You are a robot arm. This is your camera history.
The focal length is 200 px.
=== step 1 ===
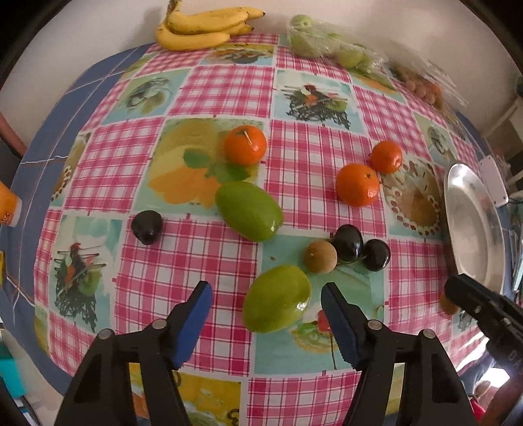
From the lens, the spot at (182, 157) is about 174 mm away.
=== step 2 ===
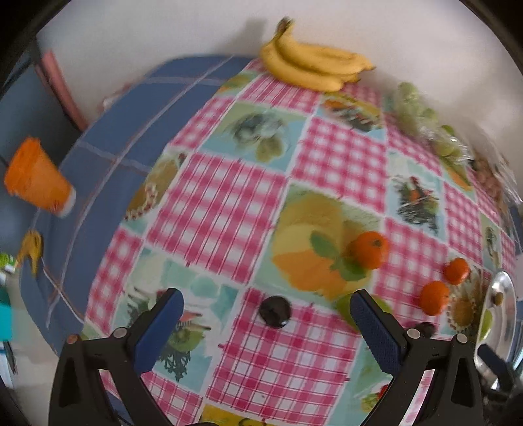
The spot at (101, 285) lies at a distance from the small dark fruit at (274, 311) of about 193 mm.
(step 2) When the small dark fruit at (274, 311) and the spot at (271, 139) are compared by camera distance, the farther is the spot at (271, 139).
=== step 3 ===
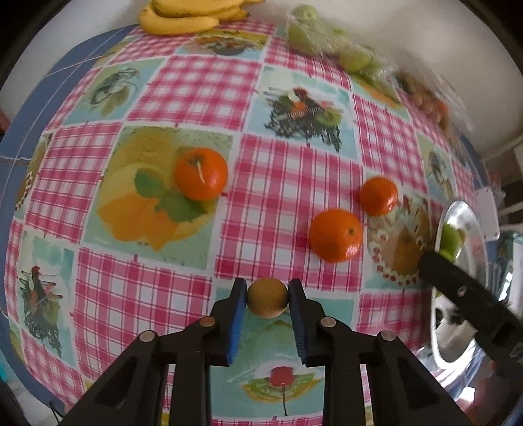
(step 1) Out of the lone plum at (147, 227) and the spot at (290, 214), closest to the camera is the lone plum at (147, 227).
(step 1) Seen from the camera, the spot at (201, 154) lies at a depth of 176 mm.
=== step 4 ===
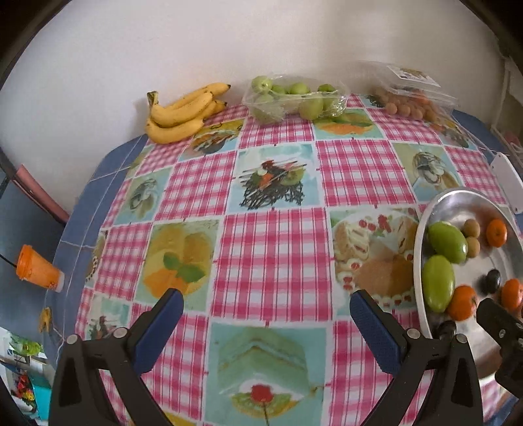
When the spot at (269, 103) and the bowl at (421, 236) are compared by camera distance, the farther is the spot at (269, 103).
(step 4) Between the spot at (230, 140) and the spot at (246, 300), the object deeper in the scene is the spot at (230, 140).
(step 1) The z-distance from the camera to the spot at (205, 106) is 195 mm.
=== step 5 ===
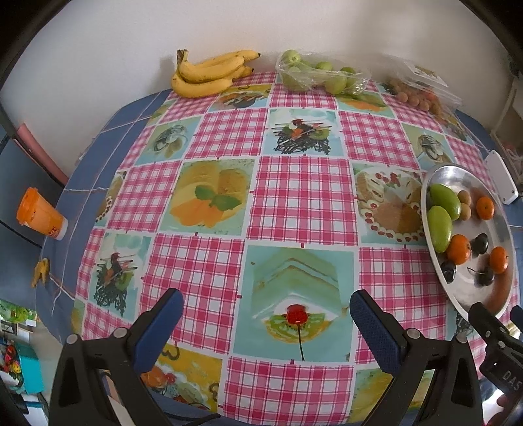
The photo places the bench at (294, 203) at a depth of 226 mm.
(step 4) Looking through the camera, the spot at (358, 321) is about 92 mm away.
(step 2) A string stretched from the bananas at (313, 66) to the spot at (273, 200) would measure 262 mm.
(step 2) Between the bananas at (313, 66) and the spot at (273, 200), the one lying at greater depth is the bananas at (313, 66).
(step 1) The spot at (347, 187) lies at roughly 151 mm from the camera.
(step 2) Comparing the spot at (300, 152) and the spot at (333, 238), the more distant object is the spot at (300, 152).
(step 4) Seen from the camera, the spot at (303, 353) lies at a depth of 152 mm.
